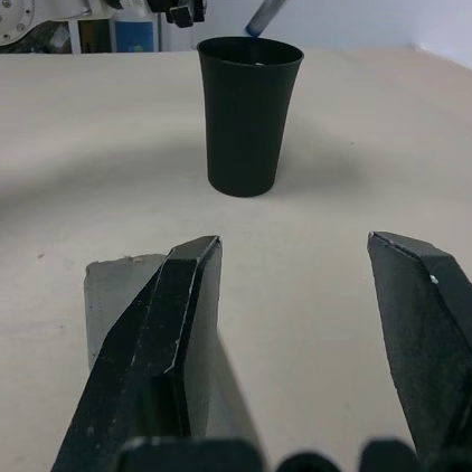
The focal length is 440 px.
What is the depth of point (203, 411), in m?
0.07
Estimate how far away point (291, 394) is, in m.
0.21
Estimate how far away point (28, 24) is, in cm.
27.6
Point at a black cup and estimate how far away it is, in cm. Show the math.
Pixel: (256, 107)
Edge pixels: (251, 38), (251, 196)
Span in the image = 196 - 38 = 158 px
Physical span ≈ 12.3 cm
Distance from the camera = focal length × physical span / span in the image = 440 × 12.3 / 158 = 34.3 cm
